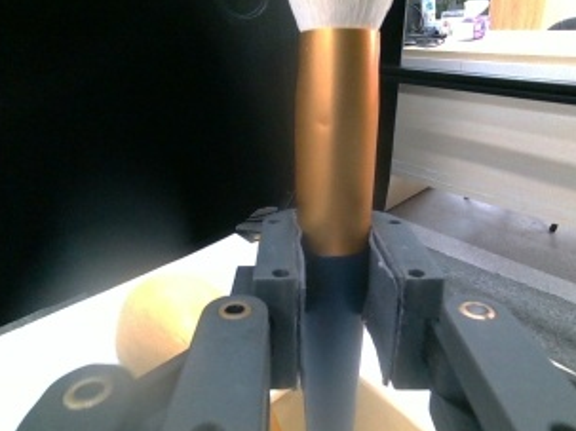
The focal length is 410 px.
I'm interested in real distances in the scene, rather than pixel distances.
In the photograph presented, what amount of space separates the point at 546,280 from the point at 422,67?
864 millimetres

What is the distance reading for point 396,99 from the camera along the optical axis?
1.148 metres

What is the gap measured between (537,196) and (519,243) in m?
0.371

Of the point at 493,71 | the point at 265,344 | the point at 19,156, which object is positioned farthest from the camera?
the point at 493,71

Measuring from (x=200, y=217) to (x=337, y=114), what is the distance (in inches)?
28.67

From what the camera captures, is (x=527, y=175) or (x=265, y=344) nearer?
(x=265, y=344)

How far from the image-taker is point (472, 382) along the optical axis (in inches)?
2.21

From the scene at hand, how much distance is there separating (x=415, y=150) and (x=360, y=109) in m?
1.583

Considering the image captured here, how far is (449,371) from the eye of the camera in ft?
0.218

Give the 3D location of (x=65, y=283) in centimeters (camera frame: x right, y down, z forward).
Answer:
(-33.9, 10.4, 63.1)

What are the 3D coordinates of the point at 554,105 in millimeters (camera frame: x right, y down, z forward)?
(738, -306, 1127)

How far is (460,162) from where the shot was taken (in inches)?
56.27

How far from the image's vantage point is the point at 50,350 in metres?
0.373

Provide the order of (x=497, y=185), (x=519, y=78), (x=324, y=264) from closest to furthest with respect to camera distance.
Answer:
(x=324, y=264), (x=519, y=78), (x=497, y=185)

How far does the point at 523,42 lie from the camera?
51.98 inches

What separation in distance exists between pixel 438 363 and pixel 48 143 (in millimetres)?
628

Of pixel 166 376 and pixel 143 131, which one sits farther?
pixel 143 131

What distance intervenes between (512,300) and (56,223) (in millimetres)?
1304

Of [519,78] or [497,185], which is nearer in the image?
[519,78]

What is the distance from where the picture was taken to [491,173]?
4.439 feet

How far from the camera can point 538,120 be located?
3.853 ft

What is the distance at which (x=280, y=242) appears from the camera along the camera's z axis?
3.27 inches

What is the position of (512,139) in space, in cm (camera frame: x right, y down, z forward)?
(69.1, -23.4, 125.6)
